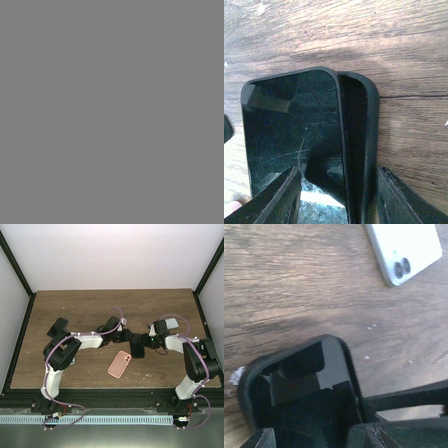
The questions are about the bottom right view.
1. How far left or right of the fingertips is the white phone at (x=405, y=241)? (Unit: cm)
Right 8.7 cm.
2. In the gripper's camera frame: up or down to point at the white phone at (x=405, y=241)?
Up.
3. how far in front of the tool tip is the white phone at (x=405, y=241), along the approach
(Unit: cm)
About 20.2 cm.
